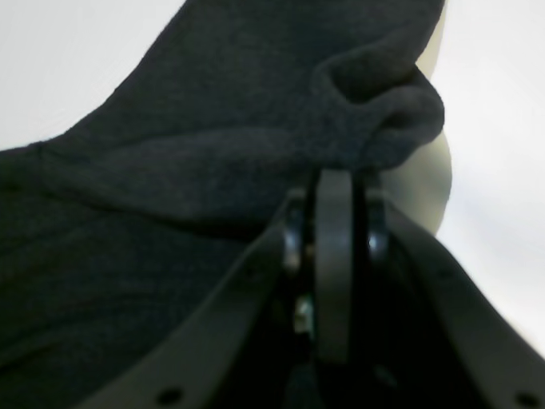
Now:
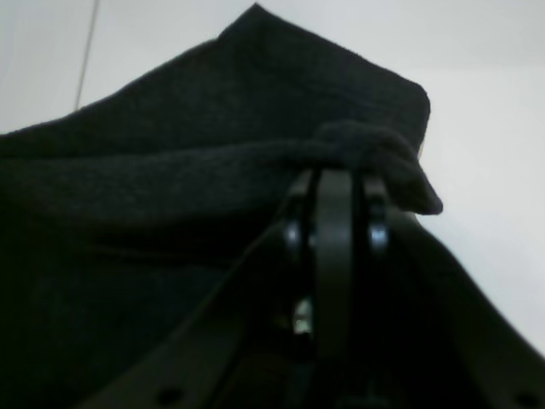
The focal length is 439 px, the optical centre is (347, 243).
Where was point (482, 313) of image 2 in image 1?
on the gripper
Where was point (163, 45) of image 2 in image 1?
out of view
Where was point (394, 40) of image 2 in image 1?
out of view
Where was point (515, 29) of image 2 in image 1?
out of view
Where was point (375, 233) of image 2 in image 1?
on the gripper
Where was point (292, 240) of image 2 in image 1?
on the gripper
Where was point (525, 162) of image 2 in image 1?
out of view
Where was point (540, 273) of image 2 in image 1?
out of view
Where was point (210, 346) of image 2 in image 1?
on the gripper
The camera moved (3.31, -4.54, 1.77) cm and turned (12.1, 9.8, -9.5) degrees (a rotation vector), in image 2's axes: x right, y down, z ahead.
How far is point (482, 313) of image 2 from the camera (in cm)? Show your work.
Match in image 1: it moves with the camera, so can't triangulate
Estimated depth: about 7.3 cm
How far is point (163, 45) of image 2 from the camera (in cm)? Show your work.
Match in image 1: out of view, so can't triangulate
Estimated depth: about 22.1 cm
